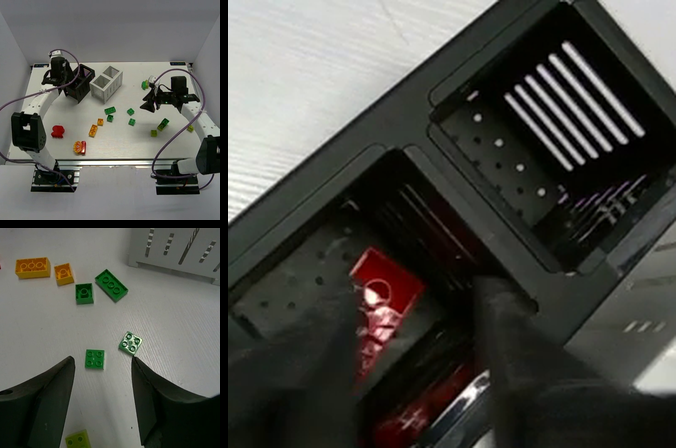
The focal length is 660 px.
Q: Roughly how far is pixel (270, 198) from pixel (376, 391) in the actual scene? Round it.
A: 12 centimetres
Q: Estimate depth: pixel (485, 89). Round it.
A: 34 centimetres
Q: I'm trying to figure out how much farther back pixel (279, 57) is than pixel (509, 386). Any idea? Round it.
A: 26 centimetres
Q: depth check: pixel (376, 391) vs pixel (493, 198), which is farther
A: pixel (376, 391)
